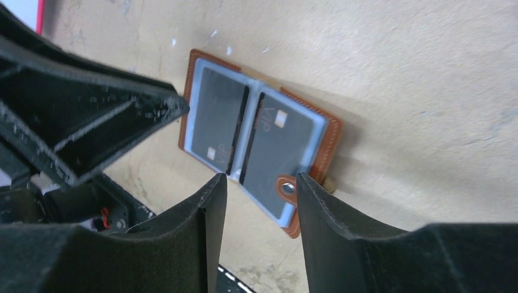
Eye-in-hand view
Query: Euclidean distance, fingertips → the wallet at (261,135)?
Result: 6.1 cm in a straight line.
